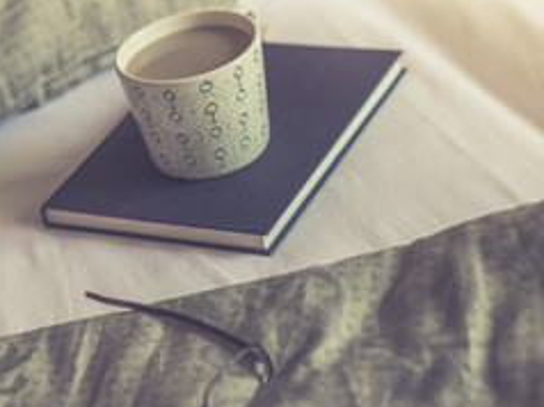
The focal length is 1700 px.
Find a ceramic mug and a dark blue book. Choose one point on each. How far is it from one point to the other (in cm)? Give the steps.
Ceramic mug: pixel (197, 92), depth ≈ 99.6 cm
Dark blue book: pixel (243, 195), depth ≈ 99.7 cm
Offset across the image ≈ 6.6 cm
Depth offset = 99.7 - 99.6 = 0.1 cm
Distance = √(offset across the image² + depth offset²) = √(6.6² + 0.1²) = 6.6 cm
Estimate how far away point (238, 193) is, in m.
1.001
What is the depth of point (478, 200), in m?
0.968
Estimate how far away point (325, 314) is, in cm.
87.0
